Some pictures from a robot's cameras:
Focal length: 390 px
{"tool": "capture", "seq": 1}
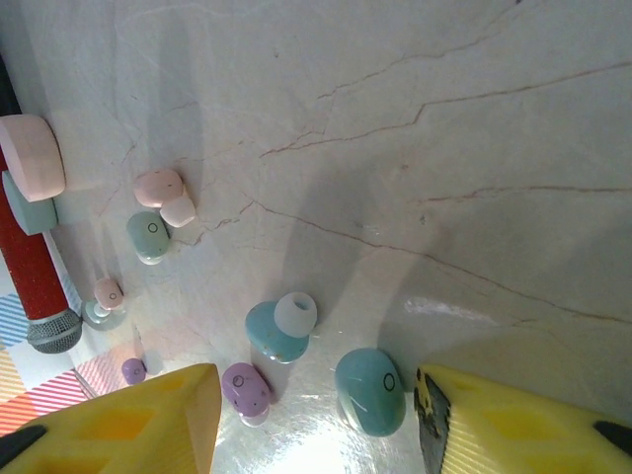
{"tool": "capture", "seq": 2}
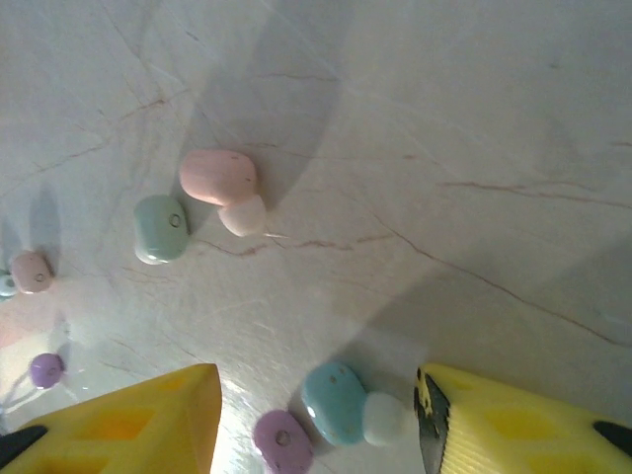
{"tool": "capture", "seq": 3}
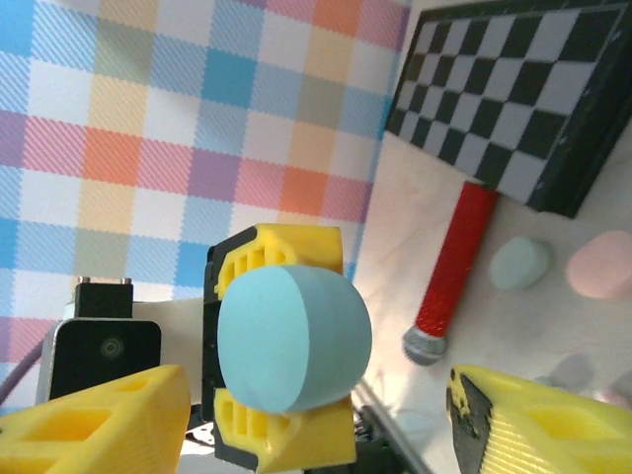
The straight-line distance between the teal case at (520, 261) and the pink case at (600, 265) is eight centimetres.
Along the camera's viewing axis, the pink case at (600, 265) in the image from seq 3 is twenty-nine centimetres out.
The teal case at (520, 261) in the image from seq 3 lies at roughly thirty-six centimetres from the camera.
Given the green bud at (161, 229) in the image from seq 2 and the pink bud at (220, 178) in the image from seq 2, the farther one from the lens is the green bud.
